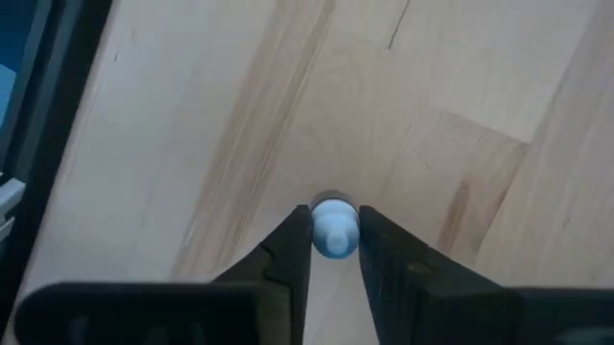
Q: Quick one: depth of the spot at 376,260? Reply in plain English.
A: The spot at 376,260 is at a depth of 8.6 centimetres.
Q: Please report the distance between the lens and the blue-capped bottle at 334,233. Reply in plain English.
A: By my estimate, the blue-capped bottle at 334,233 is 9.7 centimetres from the camera.
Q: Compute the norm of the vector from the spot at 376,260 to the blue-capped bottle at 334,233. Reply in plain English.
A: In the real scene, the spot at 376,260 and the blue-capped bottle at 334,233 are separated by 1.6 centimetres, point to point.
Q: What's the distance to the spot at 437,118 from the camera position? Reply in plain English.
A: The z-distance from the camera to the spot at 437,118 is 12.5 centimetres.
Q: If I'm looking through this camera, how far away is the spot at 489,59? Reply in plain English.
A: The distance between the camera and the spot at 489,59 comes out to 12.3 centimetres.
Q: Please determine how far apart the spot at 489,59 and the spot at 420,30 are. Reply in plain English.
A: The Euclidean distance from the spot at 489,59 to the spot at 420,30 measures 3.0 centimetres.
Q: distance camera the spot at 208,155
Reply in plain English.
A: The distance between the camera and the spot at 208,155 comes out to 13.4 centimetres.
